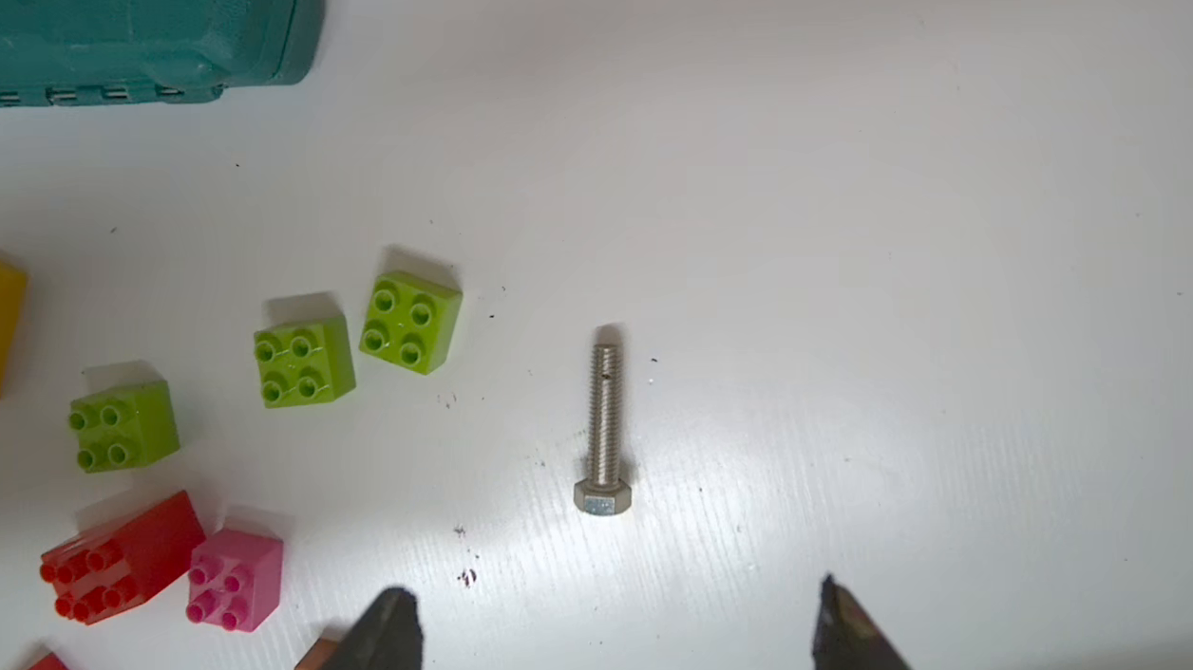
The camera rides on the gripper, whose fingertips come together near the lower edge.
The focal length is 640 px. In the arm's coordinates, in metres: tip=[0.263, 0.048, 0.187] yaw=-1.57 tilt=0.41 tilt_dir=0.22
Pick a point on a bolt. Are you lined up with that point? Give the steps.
Bolt: at (603, 431)
Going straight down, the gripper lands at: (652, 369)
Offset right in the image ≈ -0.020 m
Offset up in the image ≈ -0.023 m
Image right, in the arm's axes = (cos(yaw), sin(yaw)) = (cos(-1.57), sin(-1.57)) = (0.001, -1.000)
Image up, in the arm's axes = (-sin(yaw), cos(yaw)) = (1.000, 0.001)
Move = offset right · image right + offset up · image up = -0.020 · (0.001, -1.000) + (-0.023) · (1.000, 0.001) = (-0.023, 0.020) m
New position = tip + move = (0.263, 0.048) + (-0.023, 0.020) = (0.240, 0.068) m
Length of the move = √((-0.023)² + 0.020²) = 0.030 m
Lined up (within 0.02 m)? 0.030 ≥ 0.02, so no
